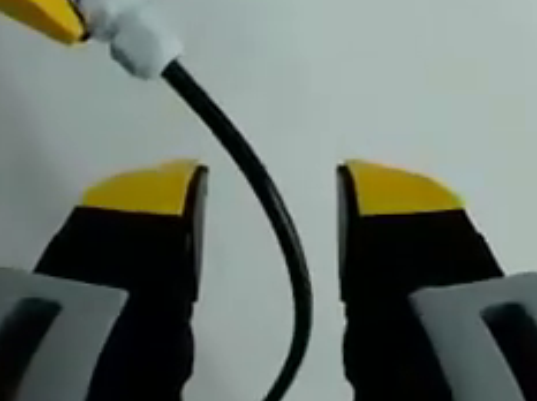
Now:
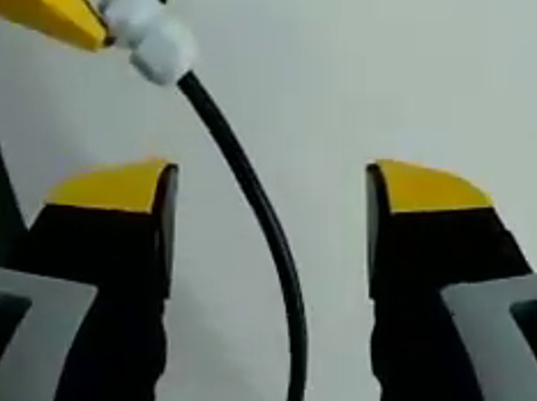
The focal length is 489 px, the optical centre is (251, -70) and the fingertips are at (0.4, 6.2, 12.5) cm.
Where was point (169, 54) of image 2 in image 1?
[149, 44]
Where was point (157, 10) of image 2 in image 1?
out of view
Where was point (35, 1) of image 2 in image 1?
out of view
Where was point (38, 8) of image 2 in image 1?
out of view
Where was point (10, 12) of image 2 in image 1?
out of view
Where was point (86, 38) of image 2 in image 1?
[61, 30]
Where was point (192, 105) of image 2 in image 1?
[182, 97]
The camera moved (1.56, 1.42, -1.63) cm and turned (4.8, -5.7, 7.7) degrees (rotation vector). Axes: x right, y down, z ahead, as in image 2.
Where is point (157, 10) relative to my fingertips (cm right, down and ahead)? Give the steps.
In image 1: out of view, so can't triangulate
Depth by eye ≈ 14.6 cm
Right of the camera = (x − centre x) × depth ÷ focal length = (157 − 251) × 14.6 ÷ 489 = -2.8 cm
Down from the camera = (y − centre y) × depth ÷ focal length = (10 − (-70)) × 14.6 ÷ 489 = 2.4 cm
Offset = (right, down, depth) − fingertips = (-2.8, 2.4, 14.6) − (0.4, 6.2, 12.5) = (-3.2, -3.8, 2.1) cm
Is that point where the fingertips would close? no
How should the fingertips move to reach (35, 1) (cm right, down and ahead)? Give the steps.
In image 1: out of view, so can't triangulate
Depth by eye ≈ 13.7 cm
Right of the camera ≈ -6.5 cm
Down from the camera ≈ 2.1 cm
Offset = (right, down, depth) − fingertips = (-6.5, 2.1, 13.7) − (0.4, 6.2, 12.5) = (-6.9, -4.1, 1.2) cm
Is that point where the fingertips would close? no
